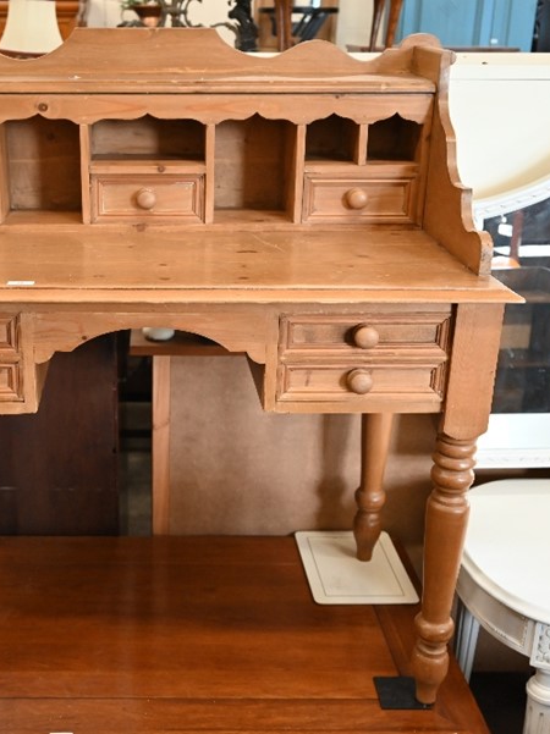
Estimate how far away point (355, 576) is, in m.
1.996
